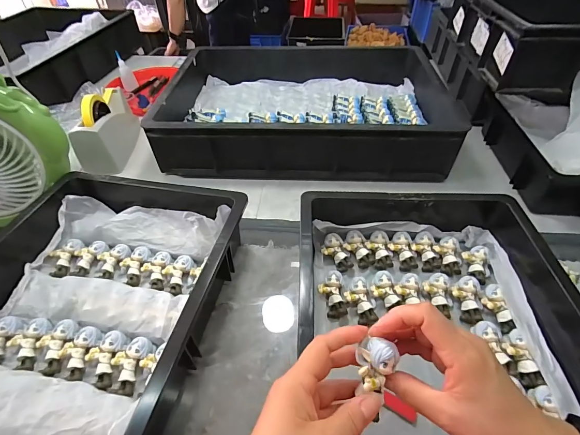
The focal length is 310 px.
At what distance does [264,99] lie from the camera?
77.3 centimetres

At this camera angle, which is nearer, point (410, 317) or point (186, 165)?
point (410, 317)

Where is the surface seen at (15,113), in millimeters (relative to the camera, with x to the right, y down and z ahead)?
(-376, -143, 428)

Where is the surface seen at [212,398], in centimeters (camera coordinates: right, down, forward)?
(-8.8, 20.5, 35.7)

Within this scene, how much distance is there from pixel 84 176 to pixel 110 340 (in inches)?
10.43

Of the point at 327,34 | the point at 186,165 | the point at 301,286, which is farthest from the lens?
the point at 327,34

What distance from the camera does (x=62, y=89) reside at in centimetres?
81.8

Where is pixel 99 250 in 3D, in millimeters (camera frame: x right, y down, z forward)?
(-286, 50, 470)

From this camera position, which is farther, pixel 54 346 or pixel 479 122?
pixel 479 122

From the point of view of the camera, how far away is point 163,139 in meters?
0.57

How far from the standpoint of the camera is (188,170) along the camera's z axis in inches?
24.46

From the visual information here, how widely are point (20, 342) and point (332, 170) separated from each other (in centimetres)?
52.7

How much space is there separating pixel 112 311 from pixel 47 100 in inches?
27.06

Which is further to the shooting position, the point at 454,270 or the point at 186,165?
the point at 186,165

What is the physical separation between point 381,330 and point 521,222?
0.30m

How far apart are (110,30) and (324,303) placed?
3.506 feet

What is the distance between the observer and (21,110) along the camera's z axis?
43.2 centimetres

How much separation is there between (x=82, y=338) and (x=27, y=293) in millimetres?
120

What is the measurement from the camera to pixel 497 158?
0.66 meters

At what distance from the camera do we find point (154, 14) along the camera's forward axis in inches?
88.21

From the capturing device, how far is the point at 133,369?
35.7 cm

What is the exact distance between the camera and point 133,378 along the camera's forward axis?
35.1cm

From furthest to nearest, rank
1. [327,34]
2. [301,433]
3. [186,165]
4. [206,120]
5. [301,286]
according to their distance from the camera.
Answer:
1. [327,34]
2. [206,120]
3. [186,165]
4. [301,286]
5. [301,433]
